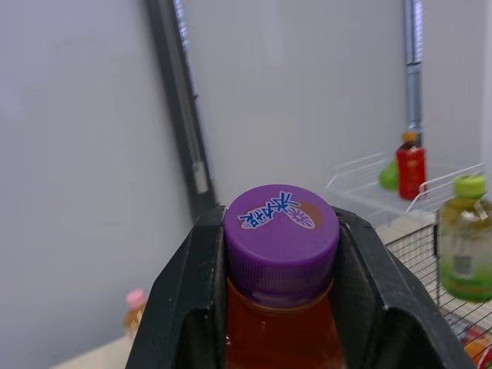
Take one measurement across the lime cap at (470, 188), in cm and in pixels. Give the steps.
Physical span ≈ 2.6 cm
Endpoints: (470, 174), (470, 197)
Apparent span = 197 − 174 = 23 px
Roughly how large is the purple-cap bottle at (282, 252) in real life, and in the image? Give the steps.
Physical span ≈ 3.4 cm
Endpoints: (282, 184), (282, 307)
Apparent span = 307 − 184 = 123 px
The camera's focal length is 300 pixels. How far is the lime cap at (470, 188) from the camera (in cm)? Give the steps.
Distance = focal length × physical span / apparent span = 300 × 2.6 / 23 = 33.9 cm
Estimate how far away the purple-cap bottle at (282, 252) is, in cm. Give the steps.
Distance = focal length × physical span / apparent span = 300 × 3.4 / 123 = 8.3 cm
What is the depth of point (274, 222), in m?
0.079
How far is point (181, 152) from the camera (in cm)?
73.9
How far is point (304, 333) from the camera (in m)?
0.082
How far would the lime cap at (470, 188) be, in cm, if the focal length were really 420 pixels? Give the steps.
Distance = focal length × physical span / apparent span = 420 × 2.6 / 23 = 47.5 cm
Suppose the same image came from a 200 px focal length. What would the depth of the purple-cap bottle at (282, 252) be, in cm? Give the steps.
Distance = focal length × physical span / apparent span = 200 × 3.4 / 123 = 5.5 cm
